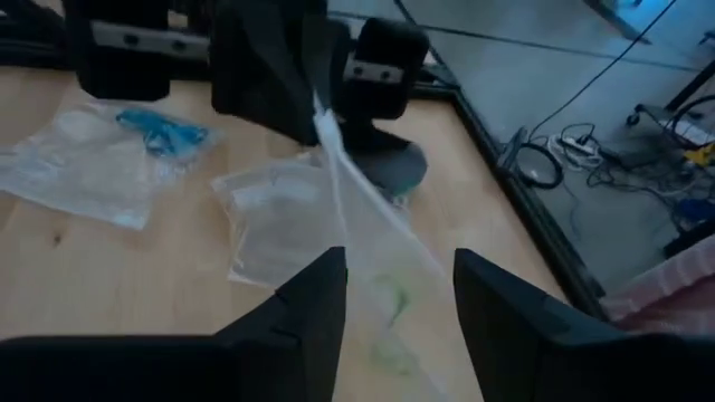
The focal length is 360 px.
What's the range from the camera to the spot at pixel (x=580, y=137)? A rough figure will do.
It's about 2.07 m away.
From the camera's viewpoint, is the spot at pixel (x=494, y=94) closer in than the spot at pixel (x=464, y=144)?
no
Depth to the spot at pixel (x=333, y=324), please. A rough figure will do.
I'd estimate 0.09 m.
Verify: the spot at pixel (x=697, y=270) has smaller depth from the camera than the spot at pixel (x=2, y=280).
no
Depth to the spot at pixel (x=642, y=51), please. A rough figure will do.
Close to 3.49 m.
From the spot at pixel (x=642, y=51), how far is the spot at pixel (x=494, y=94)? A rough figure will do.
Somewhere around 2.41 m.
